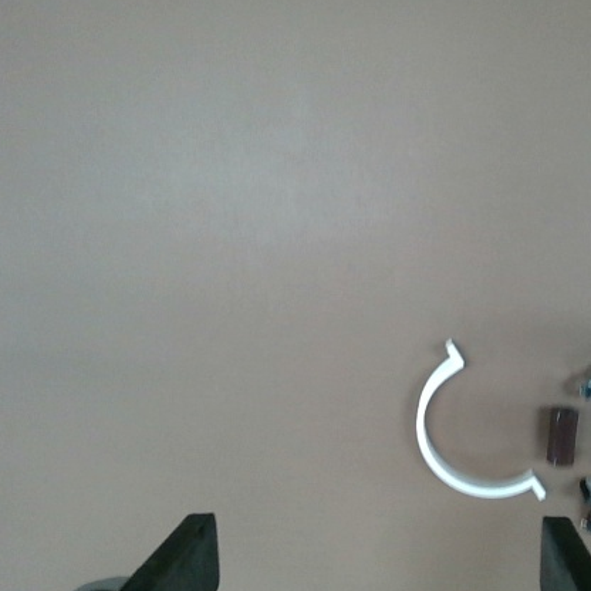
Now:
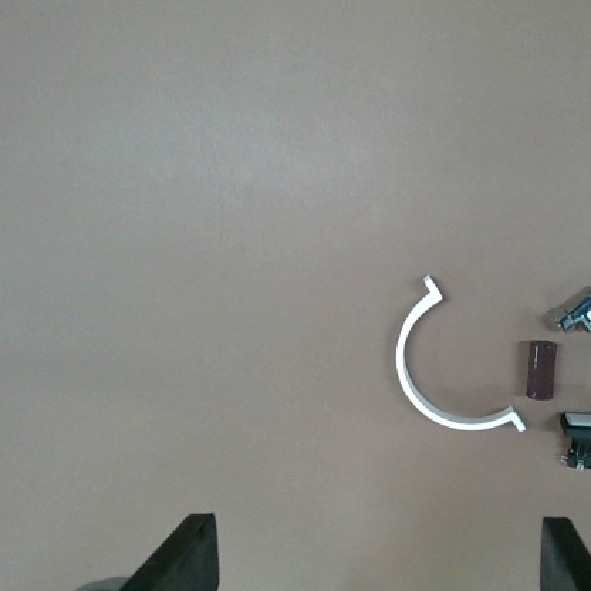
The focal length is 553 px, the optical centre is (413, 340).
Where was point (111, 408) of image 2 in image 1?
[126, 467]
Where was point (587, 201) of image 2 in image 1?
out of view
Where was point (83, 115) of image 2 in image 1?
[107, 178]
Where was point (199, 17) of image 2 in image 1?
[226, 85]
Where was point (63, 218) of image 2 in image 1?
[83, 277]
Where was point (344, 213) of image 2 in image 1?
[366, 278]
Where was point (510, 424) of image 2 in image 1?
[530, 490]
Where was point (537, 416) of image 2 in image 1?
[558, 483]
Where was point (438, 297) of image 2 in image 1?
[459, 363]
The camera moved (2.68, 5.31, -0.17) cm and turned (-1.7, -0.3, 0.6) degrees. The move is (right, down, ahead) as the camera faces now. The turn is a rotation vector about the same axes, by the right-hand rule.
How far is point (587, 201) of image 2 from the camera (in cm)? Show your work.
Match in image 1: out of view, so can't triangulate
Estimated depth: about 57.4 cm
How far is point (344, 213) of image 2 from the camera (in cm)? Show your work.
Match in image 1: (366, 278)
Lens distortion: small
With the camera's turn undone = (366, 278) rotated by (1.7, 0.3, -0.6) degrees = (368, 262)
Shift in y = 262 - 213 = 49 px
Pixels from centre = 262 - 340 = -78 px
Depth = (focal length * move down - pixels from centre * move ahead) / shift = (553 * 5.31 - (-78) * (-0.17)) / 49 = (2936.43 - 13.26) / 49 = 2923.17 / 49 = 59.7 cm
